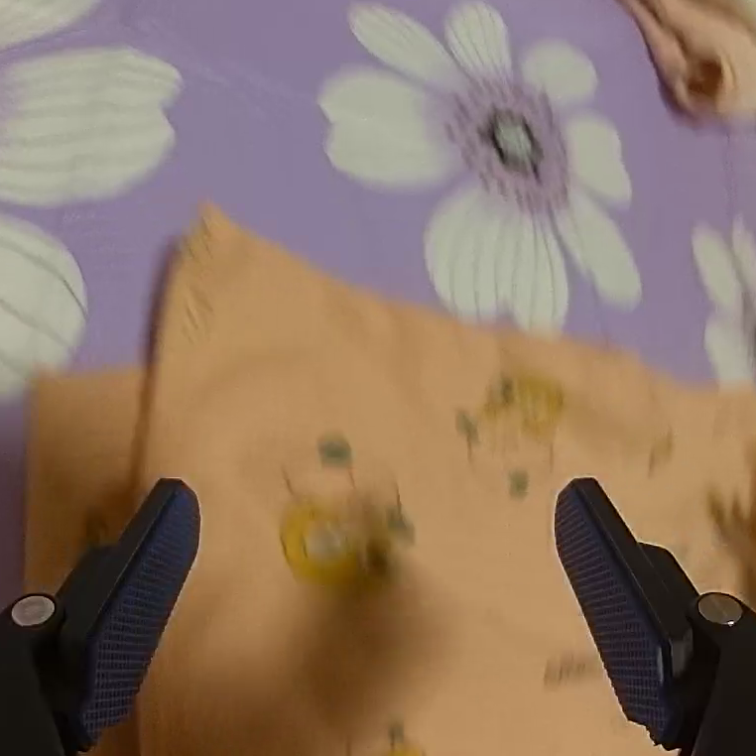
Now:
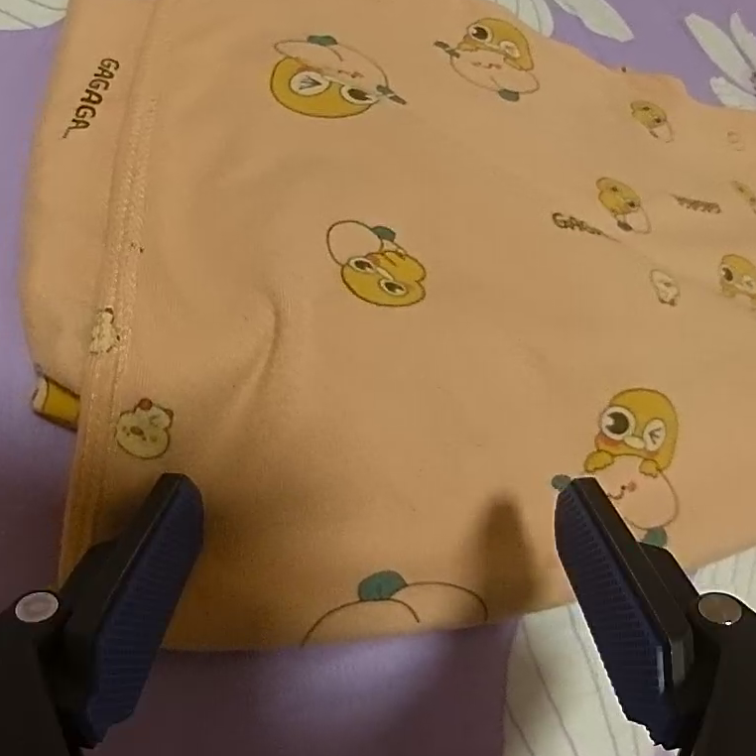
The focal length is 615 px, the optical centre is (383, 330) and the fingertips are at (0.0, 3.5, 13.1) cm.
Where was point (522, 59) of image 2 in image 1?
[543, 424]
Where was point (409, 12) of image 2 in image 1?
[436, 371]
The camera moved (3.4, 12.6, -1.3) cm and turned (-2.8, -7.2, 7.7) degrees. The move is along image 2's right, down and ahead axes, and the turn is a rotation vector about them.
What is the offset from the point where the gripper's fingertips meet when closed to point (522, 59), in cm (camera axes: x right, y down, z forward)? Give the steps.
Match in image 1: (543, 424)
Lens distortion: too large to triangulate
Estimated depth ≈ 23.6 cm
Right of the camera ≈ 5.8 cm
Down from the camera ≈ -11.4 cm
Offset = (right, down, depth) - fingertips = (5.8, -11.4, 23.6) - (0.0, 3.5, 13.1) = (5.8, -14.9, 10.5) cm
Between the fingers? no
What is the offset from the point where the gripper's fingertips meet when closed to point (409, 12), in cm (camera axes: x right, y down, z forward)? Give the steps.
Match in image 1: (436, 371)
Lens distortion: too large to triangulate
Estimated depth ≈ 22.0 cm
Right of the camera ≈ 1.0 cm
Down from the camera ≈ -12.6 cm
Offset = (right, down, depth) - fingertips = (1.0, -12.6, 22.0) - (0.0, 3.5, 13.1) = (1.0, -16.1, 8.9) cm
Between the fingers? no
